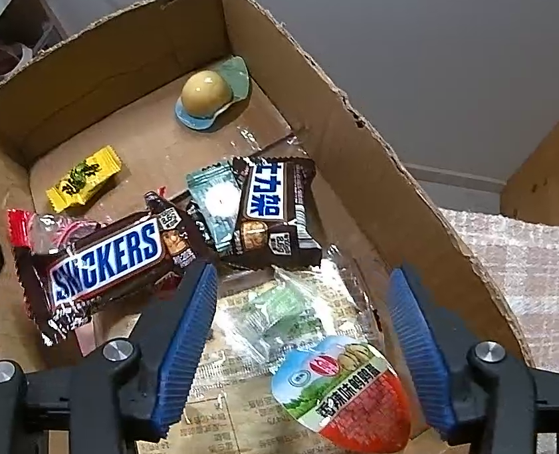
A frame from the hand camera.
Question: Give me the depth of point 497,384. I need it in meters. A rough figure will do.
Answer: 0.07 meters

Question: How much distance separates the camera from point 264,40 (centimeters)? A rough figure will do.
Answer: 19 centimeters

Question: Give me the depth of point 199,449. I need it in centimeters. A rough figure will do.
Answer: 14 centimeters

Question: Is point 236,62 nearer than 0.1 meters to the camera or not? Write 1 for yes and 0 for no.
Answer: 0

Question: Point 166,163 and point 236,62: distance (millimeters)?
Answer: 74 millimeters

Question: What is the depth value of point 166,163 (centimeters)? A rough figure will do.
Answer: 21 centimeters

